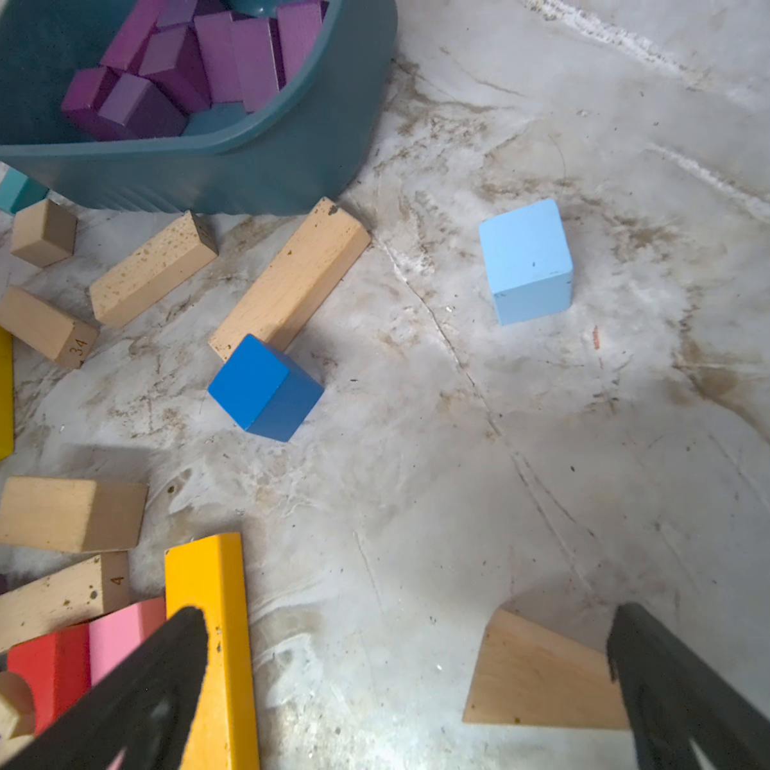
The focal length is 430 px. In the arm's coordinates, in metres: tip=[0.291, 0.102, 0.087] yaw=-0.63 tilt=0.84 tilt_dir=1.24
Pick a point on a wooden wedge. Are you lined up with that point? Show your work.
Wooden wedge: at (536, 673)
Where the gripper would land if it went straight down: (473, 593)
Gap right in the image: about 0.023 m
Gap up in the image: about -0.016 m
Image right, in the arm's axes = (cos(yaw), sin(yaw)) = (cos(-0.63), sin(-0.63)) = (0.808, -0.589)
Image up, in the arm's axes = (-sin(yaw), cos(yaw)) = (0.589, 0.808)
Move = gap right * image right + gap up * image up = 0.023 * (0.808, -0.589) + (-0.016) * (0.589, 0.808) = (0.009, -0.026) m
Goal = tip + move = (0.291, 0.102) + (0.009, -0.026) = (0.300, 0.076) m
Distance to move = sqrt(0.009^2 + (-0.026)^2) = 0.028 m
Lined up (within 0.02 m)? 0.028 >= 0.02, so no
